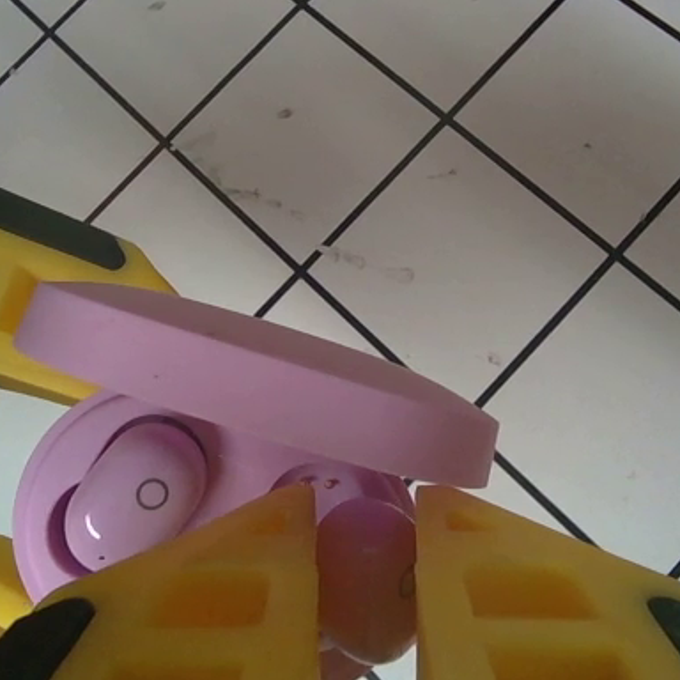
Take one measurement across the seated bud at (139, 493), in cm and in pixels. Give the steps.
Real size ≈ 2.2 cm
Opposite edges: (83, 561), (189, 434)
Size in pixels = √((189 − 83)² + (561 − 434)²) = 165 px
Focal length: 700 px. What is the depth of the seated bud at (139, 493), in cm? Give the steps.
Distance = focal length × real size ÷ size in pixels = 700 × 2.2 ÷ 165 = 9.3 cm
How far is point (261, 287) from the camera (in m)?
0.328
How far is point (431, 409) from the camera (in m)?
0.072
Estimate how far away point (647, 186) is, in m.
0.310
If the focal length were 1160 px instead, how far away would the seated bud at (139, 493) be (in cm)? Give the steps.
Distance = focal length × real size ÷ size in pixels = 1160 × 2.2 ÷ 165 = 15.5 cm
